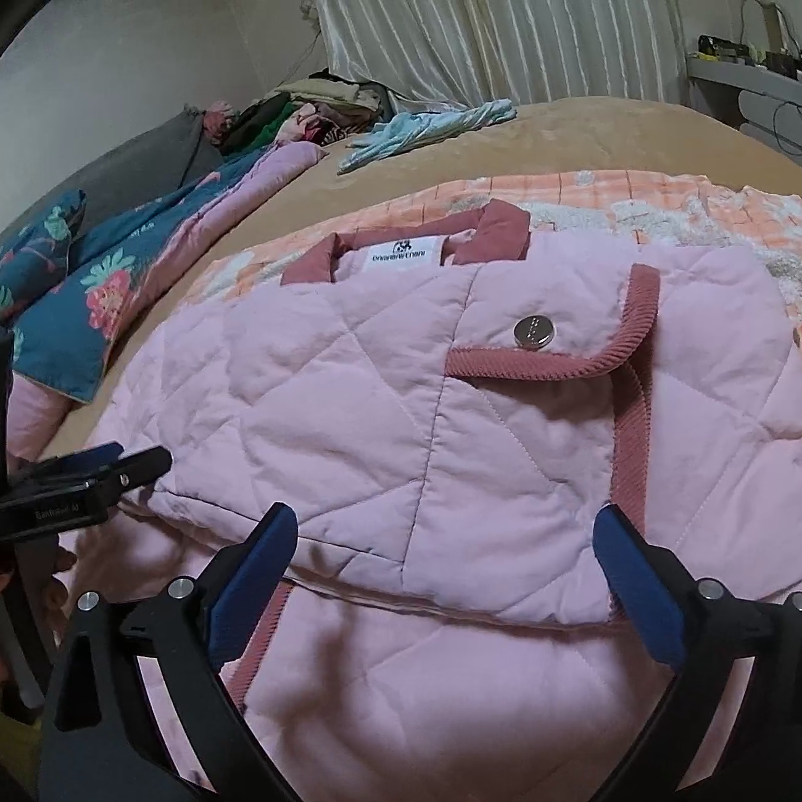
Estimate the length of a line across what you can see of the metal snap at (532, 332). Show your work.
Real span ~ 1.5 cm
Opposite edges: (515, 342), (552, 323)
Span in the image = sqrt((552 - 515)**2 + (342 - 323)**2) = 42 px
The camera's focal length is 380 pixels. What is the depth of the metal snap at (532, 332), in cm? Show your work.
Distance = focal length * real span / span in the image = 380 * 1.5 / 42 = 13.6 cm
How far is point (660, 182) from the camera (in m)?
0.32
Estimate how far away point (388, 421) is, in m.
0.14
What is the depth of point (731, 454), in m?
0.11
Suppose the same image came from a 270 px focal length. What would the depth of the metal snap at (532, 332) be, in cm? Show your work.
Distance = focal length * real span / span in the image = 270 * 1.5 / 42 = 9.6 cm
